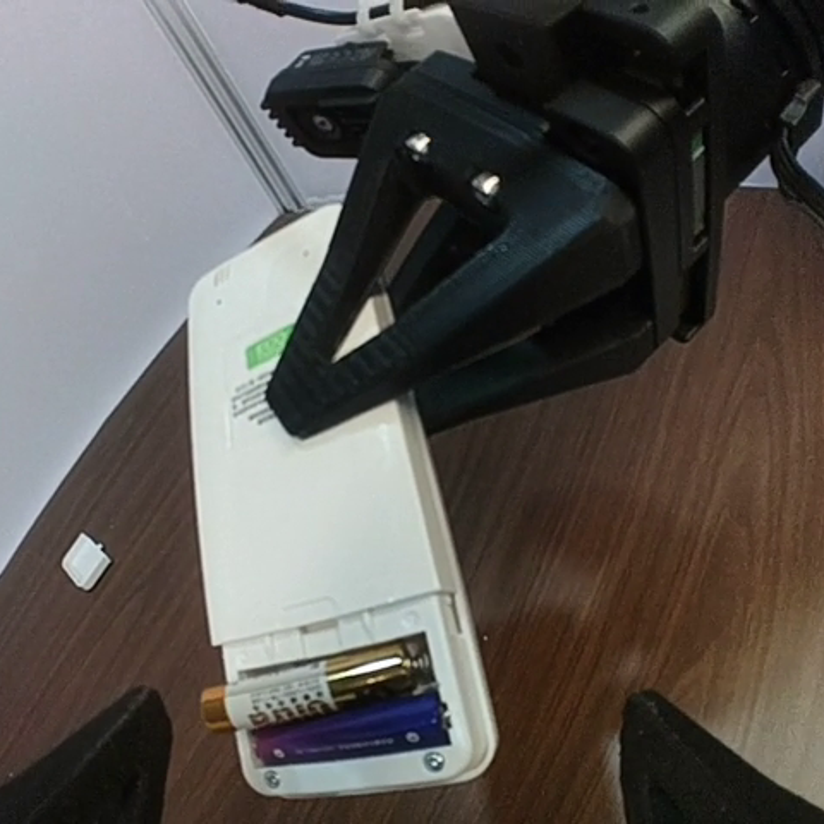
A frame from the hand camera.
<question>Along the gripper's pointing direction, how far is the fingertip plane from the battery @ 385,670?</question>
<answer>0.3 inches</answer>
